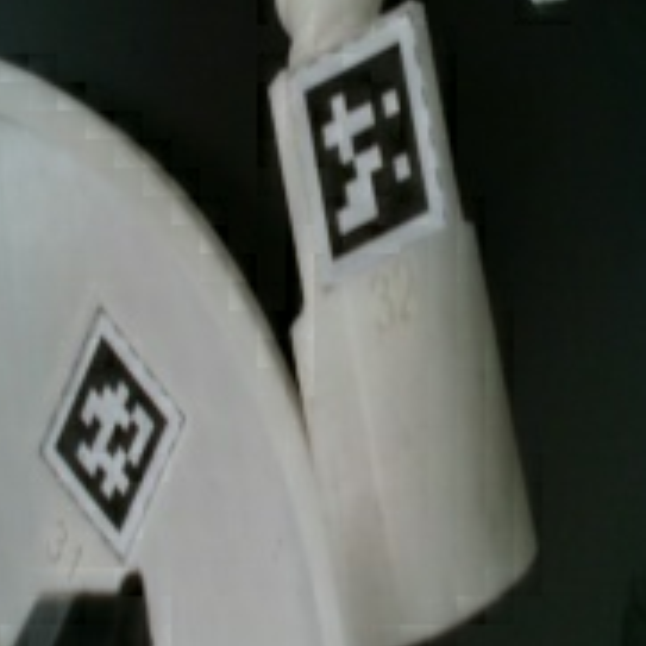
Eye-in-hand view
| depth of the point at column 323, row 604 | 13.1 centimetres. |
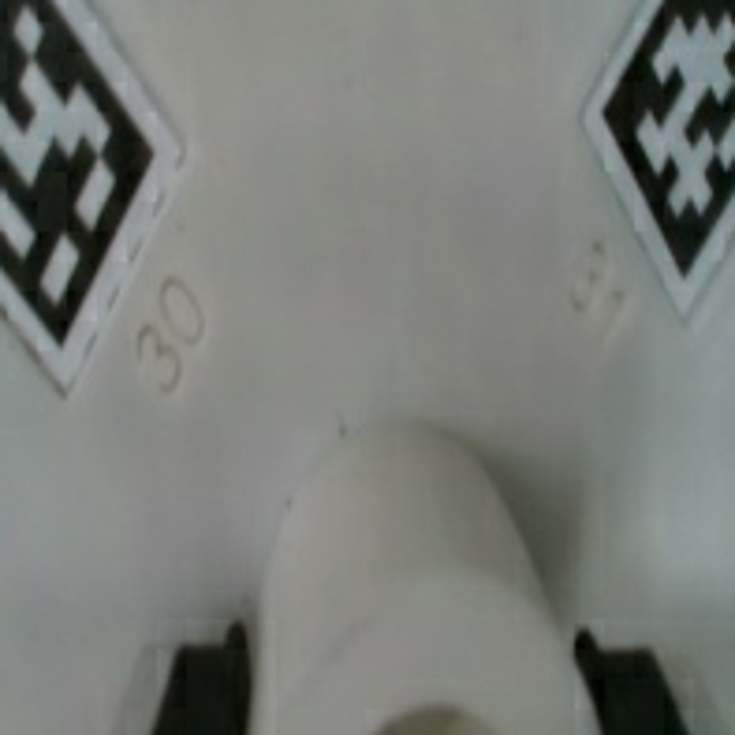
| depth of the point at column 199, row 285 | 7.9 centimetres. |
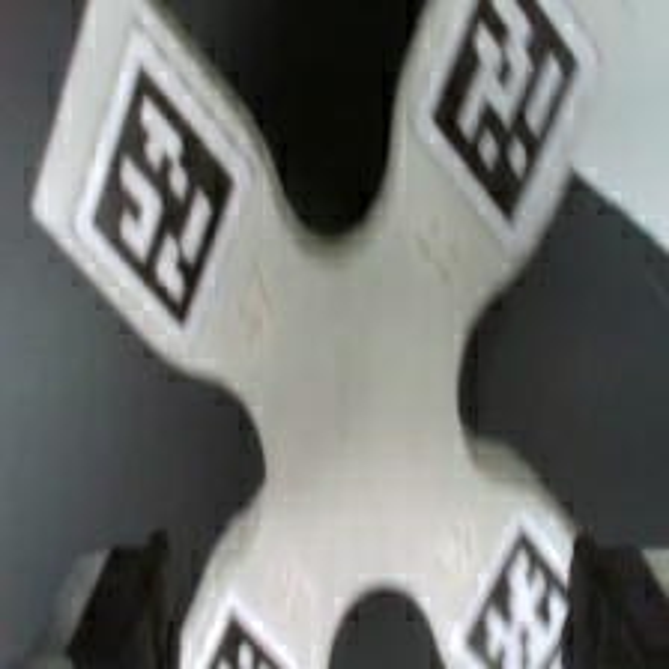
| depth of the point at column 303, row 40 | 12.1 centimetres. |
